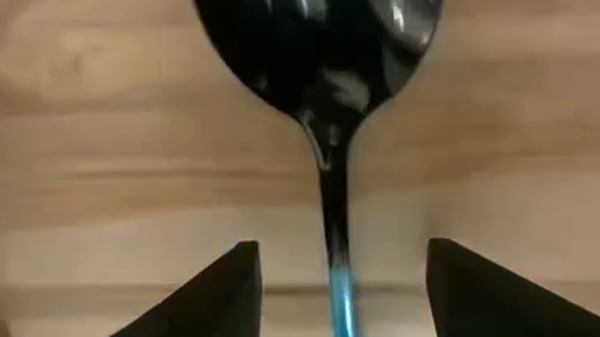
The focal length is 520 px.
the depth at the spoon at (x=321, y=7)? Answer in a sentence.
I'd estimate 9.2 cm.
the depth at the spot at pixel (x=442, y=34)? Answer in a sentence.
I'd estimate 9.9 cm.
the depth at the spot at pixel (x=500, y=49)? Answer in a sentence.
I'd estimate 9.8 cm.
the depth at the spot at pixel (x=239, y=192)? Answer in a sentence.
I'd estimate 11.8 cm.
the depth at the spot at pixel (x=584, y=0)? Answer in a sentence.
I'd estimate 9.3 cm.
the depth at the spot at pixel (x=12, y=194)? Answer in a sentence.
I'd estimate 12.8 cm.
